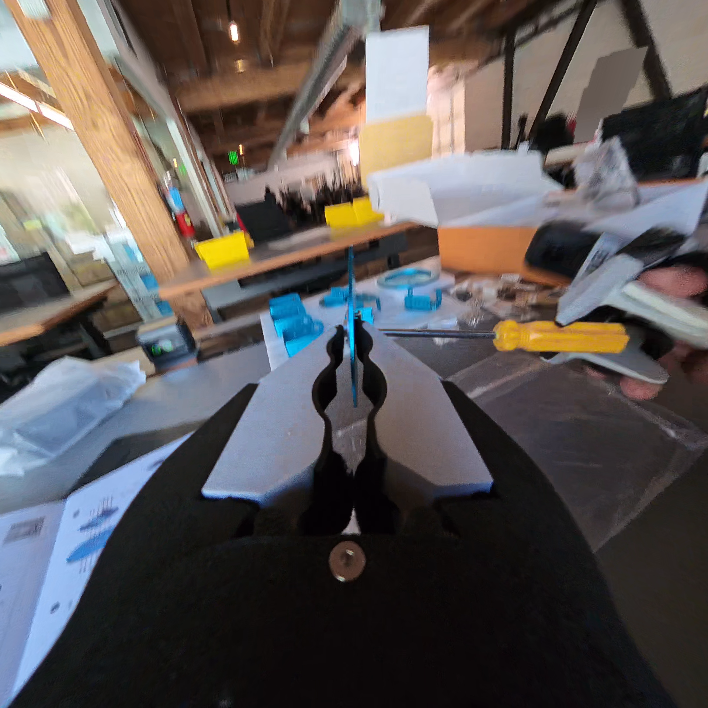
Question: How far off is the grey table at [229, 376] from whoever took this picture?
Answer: 43.2 centimeters

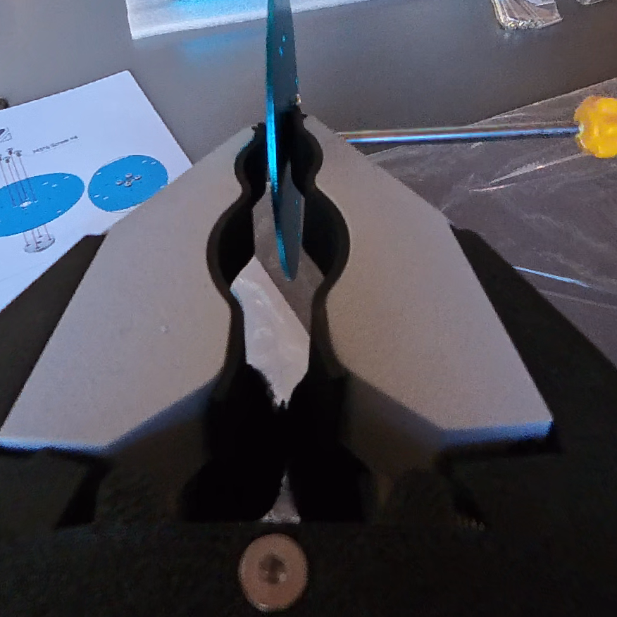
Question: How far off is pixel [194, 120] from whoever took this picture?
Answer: 27.0 centimeters

